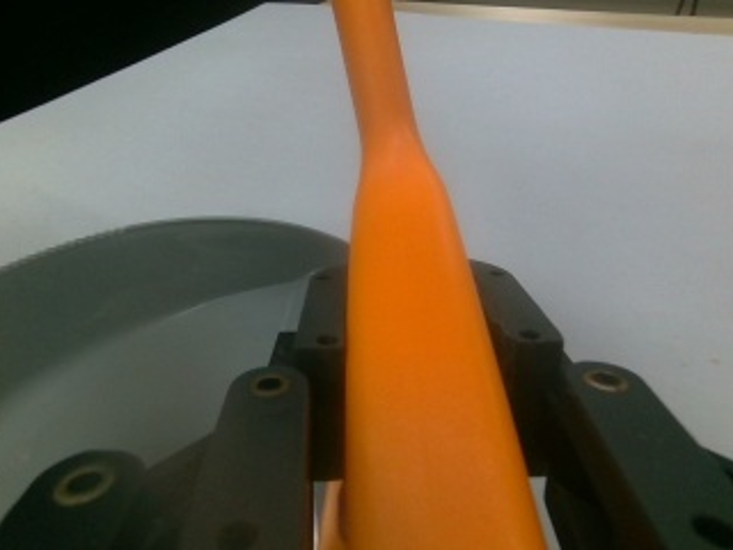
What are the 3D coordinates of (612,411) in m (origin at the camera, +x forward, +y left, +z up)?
(0.064, -0.032, -0.018)

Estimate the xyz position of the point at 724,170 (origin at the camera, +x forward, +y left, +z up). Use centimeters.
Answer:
(20.4, -14.7, 4.3)

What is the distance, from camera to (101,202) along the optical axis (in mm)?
254

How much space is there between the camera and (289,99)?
0.318 metres

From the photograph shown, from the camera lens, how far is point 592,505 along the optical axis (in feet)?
0.200

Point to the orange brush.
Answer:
(408, 285)

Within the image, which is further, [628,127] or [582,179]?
[628,127]

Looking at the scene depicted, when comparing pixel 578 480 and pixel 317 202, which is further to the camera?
pixel 317 202

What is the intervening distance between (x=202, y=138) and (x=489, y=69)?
18.1 cm

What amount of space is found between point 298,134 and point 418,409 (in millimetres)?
238

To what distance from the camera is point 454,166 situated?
23.4cm

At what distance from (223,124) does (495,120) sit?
0.162 m

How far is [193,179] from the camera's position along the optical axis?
258 mm

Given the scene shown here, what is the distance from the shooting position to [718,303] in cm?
15.5

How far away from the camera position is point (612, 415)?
0.063 m

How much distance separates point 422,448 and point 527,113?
0.783 feet

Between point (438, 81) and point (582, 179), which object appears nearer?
point (582, 179)

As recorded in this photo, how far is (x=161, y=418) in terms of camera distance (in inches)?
5.62
